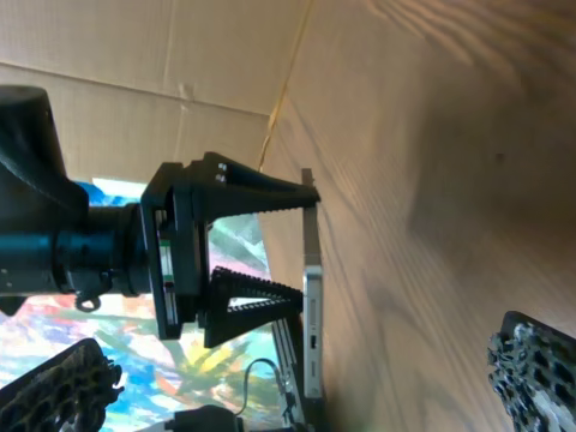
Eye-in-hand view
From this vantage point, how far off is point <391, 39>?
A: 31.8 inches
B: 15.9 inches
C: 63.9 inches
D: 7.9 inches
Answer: B: 15.9 inches
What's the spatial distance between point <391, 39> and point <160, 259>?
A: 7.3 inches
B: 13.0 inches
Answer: B: 13.0 inches
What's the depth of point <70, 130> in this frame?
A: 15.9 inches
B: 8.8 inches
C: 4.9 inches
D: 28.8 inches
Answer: D: 28.8 inches
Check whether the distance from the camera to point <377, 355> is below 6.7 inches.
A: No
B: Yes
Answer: A: No
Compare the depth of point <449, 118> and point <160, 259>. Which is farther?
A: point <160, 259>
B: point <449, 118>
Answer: B: point <449, 118>
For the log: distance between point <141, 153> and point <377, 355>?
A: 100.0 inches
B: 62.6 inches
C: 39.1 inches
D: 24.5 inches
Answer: D: 24.5 inches
